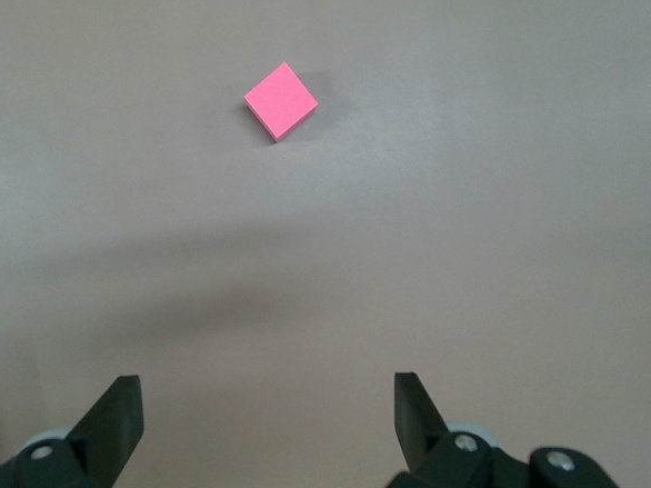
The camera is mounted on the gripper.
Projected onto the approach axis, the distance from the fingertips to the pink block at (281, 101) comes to 0.333 meters.
